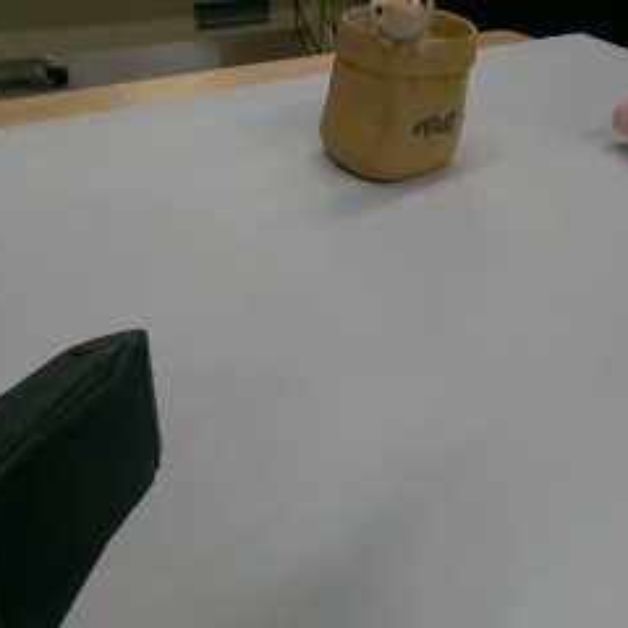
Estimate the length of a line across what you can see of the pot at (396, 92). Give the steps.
Physical span ≈ 7.6 cm
Edge pixels: (331, 77), (465, 103)
Span in pixels = sqrt((465 - 331)^2 + (103 - 77)^2) = 136 px
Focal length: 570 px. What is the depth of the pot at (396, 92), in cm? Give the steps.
Depth = focal length * physical span / span in pixels = 570 * 7.6 / 136 = 31.9 cm
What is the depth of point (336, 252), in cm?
27.1
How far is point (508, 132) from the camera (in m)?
0.405
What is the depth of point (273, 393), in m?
0.200
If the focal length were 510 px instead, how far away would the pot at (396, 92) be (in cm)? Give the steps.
Depth = focal length * physical span / span in pixels = 510 * 7.6 / 136 = 28.5 cm
